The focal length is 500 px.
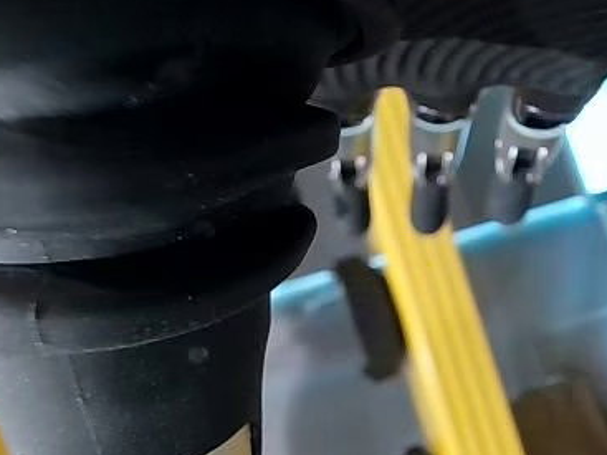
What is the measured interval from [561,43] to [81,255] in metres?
0.08

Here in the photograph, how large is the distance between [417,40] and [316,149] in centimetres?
3.3

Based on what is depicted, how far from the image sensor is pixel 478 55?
91 mm

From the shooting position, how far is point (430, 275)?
0.43 meters

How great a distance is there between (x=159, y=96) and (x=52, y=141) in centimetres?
1.1

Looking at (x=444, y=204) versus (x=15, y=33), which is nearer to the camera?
(x=15, y=33)

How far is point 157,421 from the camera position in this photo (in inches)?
2.64

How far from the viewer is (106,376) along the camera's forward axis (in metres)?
0.06

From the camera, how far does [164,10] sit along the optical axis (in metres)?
0.05

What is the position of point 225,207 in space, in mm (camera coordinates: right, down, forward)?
(-9, -2, 63)

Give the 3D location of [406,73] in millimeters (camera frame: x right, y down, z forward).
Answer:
(20, -30, 100)

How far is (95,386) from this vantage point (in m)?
0.06

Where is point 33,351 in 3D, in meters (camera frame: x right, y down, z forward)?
(-0.030, 0.014, 0.059)

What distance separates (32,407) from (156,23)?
0.05m

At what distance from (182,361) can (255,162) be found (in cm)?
2.7

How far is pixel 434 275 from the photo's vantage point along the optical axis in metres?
0.43

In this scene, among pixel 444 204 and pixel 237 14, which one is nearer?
pixel 237 14

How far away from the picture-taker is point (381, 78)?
4.01 inches

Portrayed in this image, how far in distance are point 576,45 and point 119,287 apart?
3.20 inches

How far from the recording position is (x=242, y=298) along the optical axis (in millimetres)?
62
